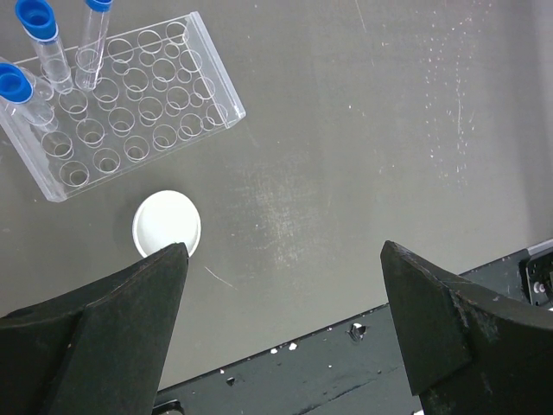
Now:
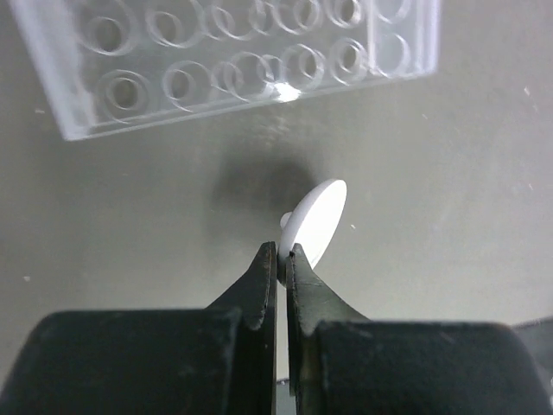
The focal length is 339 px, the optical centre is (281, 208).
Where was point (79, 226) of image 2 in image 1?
[64, 254]
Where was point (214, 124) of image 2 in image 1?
[131, 178]
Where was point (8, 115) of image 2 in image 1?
[16, 200]
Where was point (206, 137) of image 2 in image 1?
[127, 186]
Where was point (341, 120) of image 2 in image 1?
[211, 157]
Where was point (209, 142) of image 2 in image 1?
[130, 189]
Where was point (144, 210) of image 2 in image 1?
[101, 237]
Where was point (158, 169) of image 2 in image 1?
[104, 211]
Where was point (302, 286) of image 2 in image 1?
on the gripper
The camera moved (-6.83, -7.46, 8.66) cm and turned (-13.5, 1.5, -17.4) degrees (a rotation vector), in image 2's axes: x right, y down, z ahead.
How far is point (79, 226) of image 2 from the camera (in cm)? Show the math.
Match in image 1: (64, 254)
Lens distortion: small
Corrected for the turn = (64, 254) rotated by (13.5, -1.5, 17.4) degrees = (55, 104)
Shift in y = 104 - 226 = -122 px
Pixels from centre = 104 - 208 = -104 px
Depth = (focal length * move down - pixels from centre * move ahead) / shift = (339 * (-7.46) - (-104) * 8.66) / (-122) = (-2528.94 - (-900.64)) / (-122) = -1628.3 / (-122) = 13.3 cm
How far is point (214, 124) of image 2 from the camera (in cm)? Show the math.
Match in image 1: (131, 178)
Lens distortion: small
Corrected for the turn = (131, 178) rotated by (13.5, -1.5, 17.4) degrees = (140, 45)
Shift in y = 45 - 124 = -79 px
Pixels from centre = 45 - 208 = -163 px
Depth = (focal length * move down - pixels from centre * move ahead) / shift = (339 * (-7.46) - (-163) * 8.66) / (-79) = (-2528.94 - (-1411.58)) / (-79) = -1117.36 / (-79) = 14.1 cm
